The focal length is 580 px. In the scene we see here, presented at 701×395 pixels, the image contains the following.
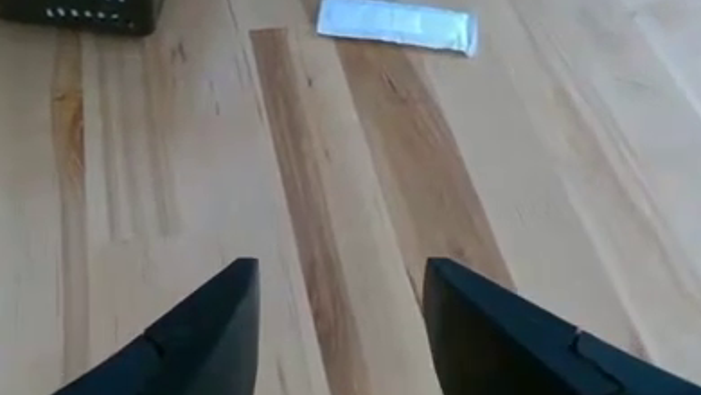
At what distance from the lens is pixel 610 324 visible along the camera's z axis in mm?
255

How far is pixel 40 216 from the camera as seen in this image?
0.795ft

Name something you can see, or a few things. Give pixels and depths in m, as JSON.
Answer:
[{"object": "strip wrapper", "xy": [398, 26], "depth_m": 0.324}]

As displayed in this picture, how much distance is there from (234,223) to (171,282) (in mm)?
37

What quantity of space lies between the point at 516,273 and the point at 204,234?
5.38 inches

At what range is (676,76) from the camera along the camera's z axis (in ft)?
1.093

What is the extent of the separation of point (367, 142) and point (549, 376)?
0.730ft

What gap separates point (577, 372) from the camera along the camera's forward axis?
0.067m

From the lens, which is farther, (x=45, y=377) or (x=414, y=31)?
(x=414, y=31)

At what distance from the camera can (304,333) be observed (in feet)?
0.770

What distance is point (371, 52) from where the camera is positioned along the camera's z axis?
313mm

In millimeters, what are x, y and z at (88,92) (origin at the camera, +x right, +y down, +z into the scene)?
(-130, -52, 277)

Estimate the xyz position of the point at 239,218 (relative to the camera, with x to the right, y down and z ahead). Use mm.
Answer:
(-49, 9, 256)

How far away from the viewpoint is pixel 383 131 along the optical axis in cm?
28.9

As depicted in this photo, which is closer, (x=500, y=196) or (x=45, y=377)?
(x=45, y=377)

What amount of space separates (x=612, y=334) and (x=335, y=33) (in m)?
0.197

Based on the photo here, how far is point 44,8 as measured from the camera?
27.5 centimetres

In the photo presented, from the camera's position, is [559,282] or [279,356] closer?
[279,356]
